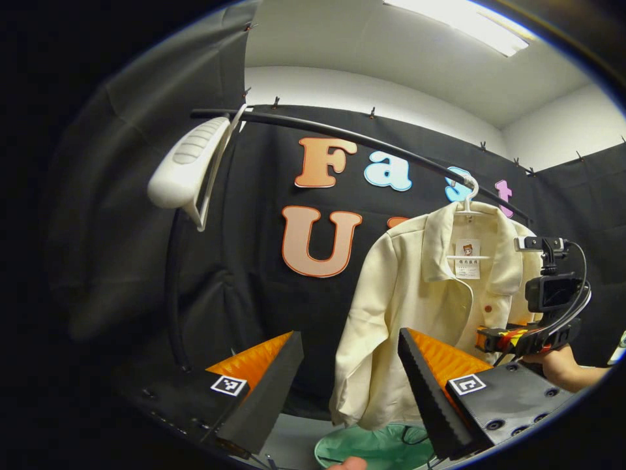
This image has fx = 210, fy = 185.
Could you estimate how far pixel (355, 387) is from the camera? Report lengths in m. 0.302 m.
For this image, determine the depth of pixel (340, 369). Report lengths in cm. 30.1 cm.
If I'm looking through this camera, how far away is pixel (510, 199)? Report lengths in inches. 33.2 in.
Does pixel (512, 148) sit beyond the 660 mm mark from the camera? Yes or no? Yes.
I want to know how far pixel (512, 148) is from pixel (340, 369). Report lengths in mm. 3181 mm.
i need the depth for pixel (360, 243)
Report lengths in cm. 80.5 cm.
